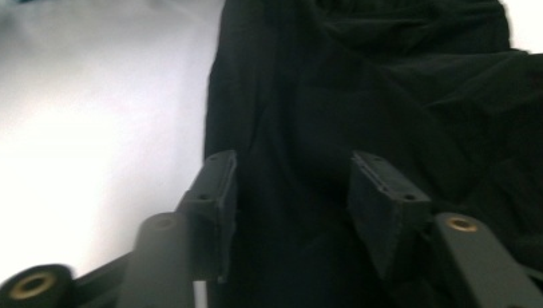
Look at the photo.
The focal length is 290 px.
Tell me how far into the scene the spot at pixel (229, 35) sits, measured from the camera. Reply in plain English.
Seen from the camera, the spot at pixel (229, 35) lies at a depth of 201 mm.
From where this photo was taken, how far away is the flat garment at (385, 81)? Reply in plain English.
The depth of the flat garment at (385, 81) is 185 mm.
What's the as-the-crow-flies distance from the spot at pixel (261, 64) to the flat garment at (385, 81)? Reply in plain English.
The segment joining the spot at pixel (261, 64) and the flat garment at (385, 81) has a length of 80 mm.
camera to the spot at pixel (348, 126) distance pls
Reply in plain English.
The spot at pixel (348, 126) sits 169 mm from the camera.
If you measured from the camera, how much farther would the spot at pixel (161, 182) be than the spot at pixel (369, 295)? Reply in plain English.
From the camera, the spot at pixel (161, 182) is more distant than the spot at pixel (369, 295) by 41 mm.
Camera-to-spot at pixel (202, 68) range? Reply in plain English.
The range from the camera to the spot at pixel (202, 68) is 190 mm.
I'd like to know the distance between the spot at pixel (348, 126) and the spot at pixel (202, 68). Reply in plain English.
The spot at pixel (348, 126) and the spot at pixel (202, 68) sit about 100 mm from each other.
